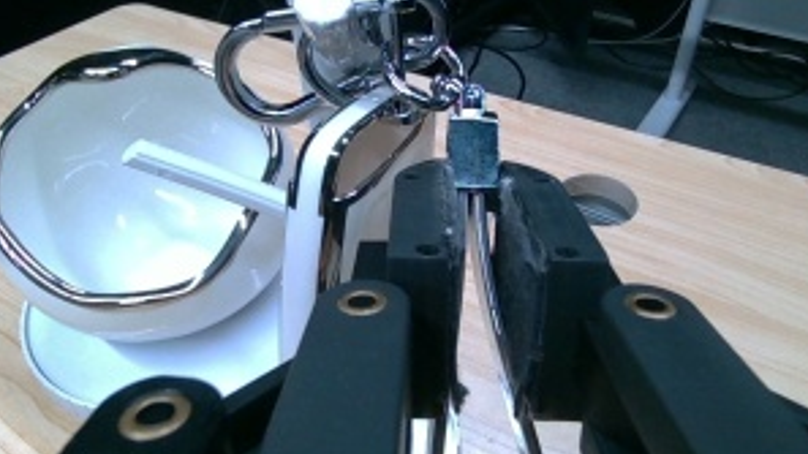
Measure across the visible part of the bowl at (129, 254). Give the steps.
Real size ≈ 13.2 cm
Opposite edges: (32, 96), (242, 305)
Apparent size = sqrt((242 - 32)^2 + (305 - 96)^2) = 296 px
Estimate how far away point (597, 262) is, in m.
0.08
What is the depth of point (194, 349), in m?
0.28
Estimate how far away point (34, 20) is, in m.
1.11
